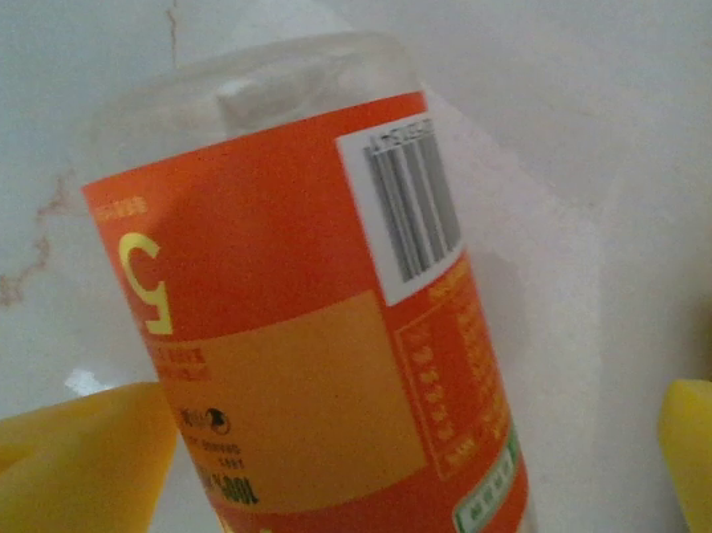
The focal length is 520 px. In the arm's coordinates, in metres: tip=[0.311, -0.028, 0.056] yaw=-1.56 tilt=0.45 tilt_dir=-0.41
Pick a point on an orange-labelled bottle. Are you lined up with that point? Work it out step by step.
Orange-labelled bottle: pixel (314, 321)
Spot straight below the gripper: (416, 408)
Gap right in the picture ≈ -0.018 m
Gap up in the picture ≈ 0.022 m
Picture right, in the arm's axes = (cos(yaw), sin(yaw)) = (cos(-1.56), sin(-1.56)) = (0.011, -1.000)
Picture up, in the arm's axes = (-sin(yaw), cos(yaw)) = (1.000, 0.011)
Move = gap right × picture right + gap up × picture up = -0.018 × (0.011, -1.000) + 0.022 × (1.000, 0.011) = (0.022, 0.018) m
Target = tip + move = (0.311, -0.028) + (0.022, 0.018) = (0.333, -0.010) m
Distance to move = √(0.022² + 0.018²) = 0.028 m
Lined up (within 0.02 m)? 0.028 ≥ 0.02, so no
